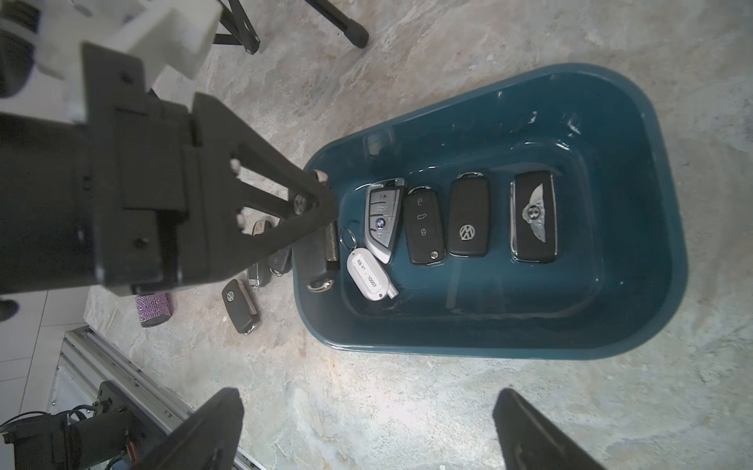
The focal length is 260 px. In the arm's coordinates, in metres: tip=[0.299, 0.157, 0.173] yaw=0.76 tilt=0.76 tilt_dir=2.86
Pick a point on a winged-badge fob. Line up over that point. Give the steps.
Winged-badge fob: at (533, 216)
Where the gripper would land: (429, 348)
Offset right in the picture: about 0.073 m
Offset up in the picture: about 0.088 m
Picture right, in the arm's axes = (cos(yaw), sin(yaw)) = (cos(0.76), sin(0.76)) = (0.725, 0.689)
Picture up, in the arm's axes = (-sin(yaw), cos(yaw)) = (-0.689, 0.725)
Move = offset right * picture right + offset up * picture up = 0.073 * (0.725, 0.689) + 0.088 * (-0.689, 0.725) = (-0.008, 0.114) m
Goal = tip + move = (0.299, 0.157) + (-0.008, 0.114) = (0.291, 0.271) m
Distance to move = sqrt((-0.008)^2 + 0.114^2) = 0.114 m
Lined up already (within 0.02 m)? 0.114 >= 0.02, so no
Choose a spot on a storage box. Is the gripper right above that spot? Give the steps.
Storage box: at (672, 244)
Where the gripper would land: (429, 348)
Offset right in the picture: about 0.124 m
Offset up in the picture: about 0.056 m
Picture right, in the arm's axes = (cos(yaw), sin(yaw)) = (cos(0.76), sin(0.76)) = (0.725, 0.689)
Picture up, in the arm's axes = (-sin(yaw), cos(yaw)) = (-0.689, 0.725)
Move = offset right * picture right + offset up * picture up = 0.124 * (0.725, 0.689) + 0.056 * (-0.689, 0.725) = (0.051, 0.126) m
Goal = tip + move = (0.299, 0.157) + (0.051, 0.126) = (0.350, 0.283) m
Distance to move = sqrt(0.051^2 + 0.126^2) = 0.136 m
Lined up (within 0.02 m)? 0.136 >= 0.02, so no
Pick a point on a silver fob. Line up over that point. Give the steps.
Silver fob: at (382, 219)
Where the gripper would land: (429, 348)
Offset right in the picture: about -0.052 m
Offset up in the picture: about 0.101 m
Picture right, in the arm's axes = (cos(yaw), sin(yaw)) = (cos(0.76), sin(0.76)) = (0.725, 0.689)
Picture up, in the arm's axes = (-sin(yaw), cos(yaw)) = (-0.689, 0.725)
Move = offset right * picture right + offset up * picture up = -0.052 * (0.725, 0.689) + 0.101 * (-0.689, 0.725) = (-0.107, 0.037) m
Goal = tip + move = (0.299, 0.157) + (-0.107, 0.037) = (0.192, 0.194) m
Distance to move = sqrt((-0.107)^2 + 0.037^2) = 0.113 m
Lined up already (within 0.02 m)? 0.113 >= 0.02, so no
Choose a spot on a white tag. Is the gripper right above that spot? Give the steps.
White tag: at (369, 274)
Where the gripper would land: (429, 348)
Offset right in the picture: about -0.069 m
Offset up in the picture: about 0.051 m
Picture right, in the arm's axes = (cos(yaw), sin(yaw)) = (cos(0.76), sin(0.76)) = (0.725, 0.689)
Picture up, in the arm's axes = (-sin(yaw), cos(yaw)) = (-0.689, 0.725)
Move = offset right * picture right + offset up * picture up = -0.069 * (0.725, 0.689) + 0.051 * (-0.689, 0.725) = (-0.085, -0.011) m
Goal = tip + move = (0.299, 0.157) + (-0.085, -0.011) = (0.214, 0.146) m
Distance to move = sqrt((-0.085)^2 + (-0.011)^2) = 0.086 m
Lined up (within 0.02 m)? 0.086 >= 0.02, so no
